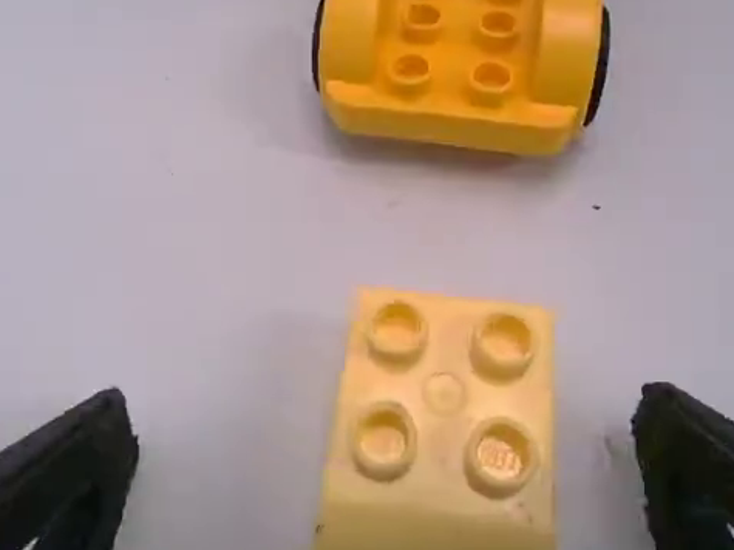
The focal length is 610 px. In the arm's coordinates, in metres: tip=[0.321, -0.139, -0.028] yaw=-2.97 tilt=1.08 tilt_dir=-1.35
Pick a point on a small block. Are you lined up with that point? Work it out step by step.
Small block: pixel (444, 396)
Going straight down, the gripper lands at: (385, 422)
Offset right in the image ≈ 0.010 m
Offset up in the image ≈ 0.000 m
Image right, in the arm's axes = (cos(yaw), sin(yaw)) = (cos(-2.97), sin(-2.97)) = (-0.985, -0.171)
Image up, in the arm's axes = (-sin(yaw), cos(yaw)) = (0.171, -0.985)
Move = offset right * image right + offset up * image up = 0.010 * (-0.985, -0.171) + 0.000 * (0.171, -0.985) = (-0.010, -0.002) m
Target = tip + move = (0.321, -0.139) + (-0.010, -0.002) = (0.311, -0.141) m
Length of the move = sqrt((-0.010)^2 + (-0.002)^2) = 0.010 m
Lined up (within 0.02 m)? 0.010 < 0.02, so yes
